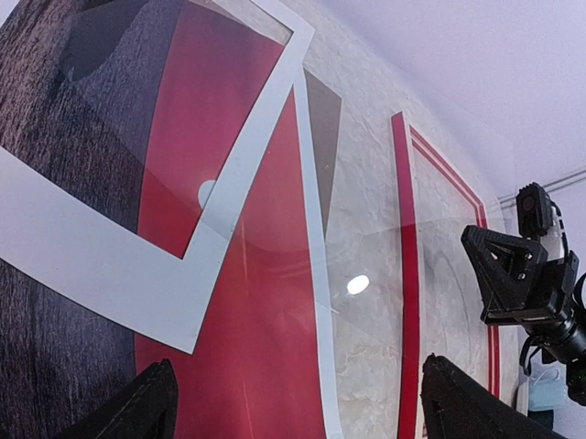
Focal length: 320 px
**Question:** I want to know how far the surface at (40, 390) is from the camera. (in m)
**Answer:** 0.108 m

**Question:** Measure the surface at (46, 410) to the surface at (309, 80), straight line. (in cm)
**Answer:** 36.2 cm

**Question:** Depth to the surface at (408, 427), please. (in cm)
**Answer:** 25.9 cm

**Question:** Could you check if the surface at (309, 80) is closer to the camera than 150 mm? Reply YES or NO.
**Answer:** NO

